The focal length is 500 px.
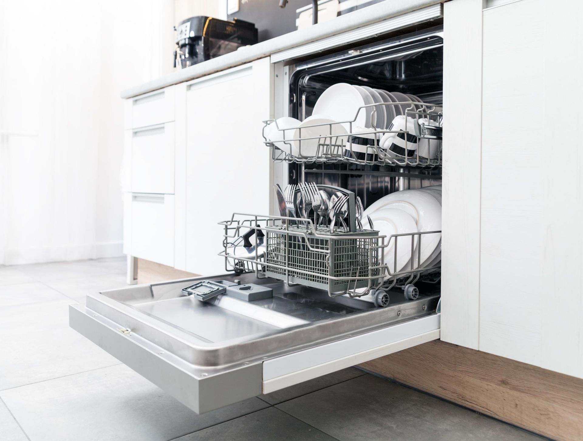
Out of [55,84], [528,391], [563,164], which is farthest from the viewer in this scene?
[55,84]

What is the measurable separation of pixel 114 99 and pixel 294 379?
3.47 m

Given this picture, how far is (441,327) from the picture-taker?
108 cm

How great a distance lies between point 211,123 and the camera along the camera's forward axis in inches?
73.4

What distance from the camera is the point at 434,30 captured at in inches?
45.6

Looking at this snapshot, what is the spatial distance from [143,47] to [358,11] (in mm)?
2995

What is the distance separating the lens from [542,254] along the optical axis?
3.09 ft

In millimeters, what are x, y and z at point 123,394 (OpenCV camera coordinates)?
(-446, 461, 1331)

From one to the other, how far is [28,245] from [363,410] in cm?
290

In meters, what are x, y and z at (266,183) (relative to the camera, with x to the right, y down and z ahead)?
(-0.08, -0.12, 1.59)

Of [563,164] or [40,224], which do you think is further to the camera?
[40,224]

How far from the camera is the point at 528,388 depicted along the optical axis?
3.71ft

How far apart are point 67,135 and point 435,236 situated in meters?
3.06

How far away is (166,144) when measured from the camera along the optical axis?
2154 millimetres

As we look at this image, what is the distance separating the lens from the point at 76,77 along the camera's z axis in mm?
3496

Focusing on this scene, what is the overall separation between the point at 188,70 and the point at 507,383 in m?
1.53

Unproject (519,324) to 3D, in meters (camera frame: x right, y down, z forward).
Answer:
(0.45, 0.20, 0.99)

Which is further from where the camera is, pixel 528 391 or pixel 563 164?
pixel 528 391

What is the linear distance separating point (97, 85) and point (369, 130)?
2.90 meters

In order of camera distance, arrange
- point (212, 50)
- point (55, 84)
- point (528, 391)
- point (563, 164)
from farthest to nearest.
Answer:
1. point (55, 84)
2. point (212, 50)
3. point (528, 391)
4. point (563, 164)

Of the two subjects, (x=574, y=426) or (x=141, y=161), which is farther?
(x=141, y=161)

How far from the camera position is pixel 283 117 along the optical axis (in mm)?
1390

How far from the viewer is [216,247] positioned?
1.86 meters
